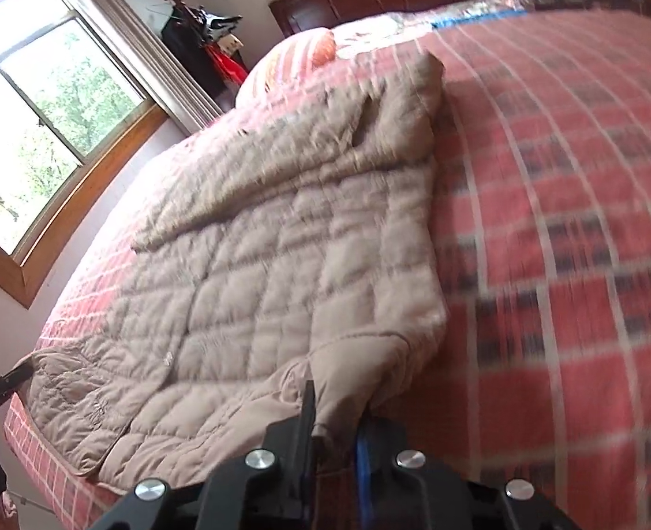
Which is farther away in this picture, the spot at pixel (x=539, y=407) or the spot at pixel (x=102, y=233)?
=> The spot at pixel (x=102, y=233)
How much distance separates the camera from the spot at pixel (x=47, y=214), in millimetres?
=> 1333mm
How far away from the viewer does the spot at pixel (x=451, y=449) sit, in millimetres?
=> 153mm
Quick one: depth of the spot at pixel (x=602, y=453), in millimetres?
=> 111mm
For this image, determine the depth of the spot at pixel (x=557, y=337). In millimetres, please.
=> 160mm
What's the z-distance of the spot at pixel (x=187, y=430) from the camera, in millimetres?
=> 236mm
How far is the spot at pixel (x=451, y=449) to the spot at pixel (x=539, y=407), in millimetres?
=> 50mm
